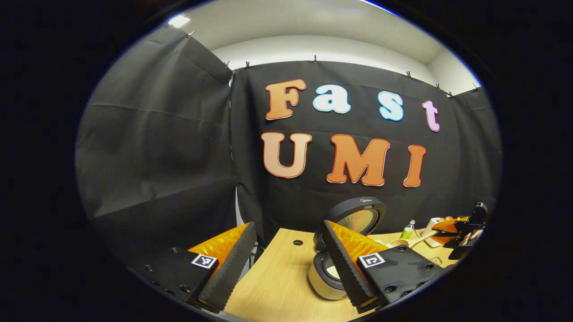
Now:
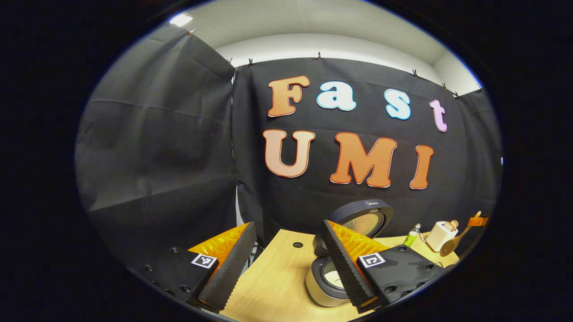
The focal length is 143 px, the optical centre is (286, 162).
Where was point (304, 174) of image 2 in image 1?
[302, 175]
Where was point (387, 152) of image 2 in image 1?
[381, 152]
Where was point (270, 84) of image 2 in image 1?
[267, 87]
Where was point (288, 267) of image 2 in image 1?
[291, 264]
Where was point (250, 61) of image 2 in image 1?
[247, 63]
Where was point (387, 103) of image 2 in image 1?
[381, 106]
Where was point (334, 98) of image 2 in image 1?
[329, 101]
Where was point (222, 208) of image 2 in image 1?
[222, 209]
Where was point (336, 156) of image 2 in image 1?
[332, 157]
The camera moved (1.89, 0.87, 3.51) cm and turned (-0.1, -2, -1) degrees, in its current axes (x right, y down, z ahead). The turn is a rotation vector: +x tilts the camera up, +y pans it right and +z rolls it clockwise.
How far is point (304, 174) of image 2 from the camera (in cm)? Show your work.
Match in image 1: (302, 175)
Lens distortion: small
With the camera's turn undone = (302, 175) rotated by (0.1, 2, 1) degrees = (307, 175)
Shift in x = 307 - 304 = 3 px, too small to triangulate
Estimated depth ≈ 84.4 cm
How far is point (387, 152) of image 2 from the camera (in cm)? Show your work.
Match in image 1: (381, 152)
Lens distortion: too large to triangulate
Estimated depth ≈ 66.9 cm
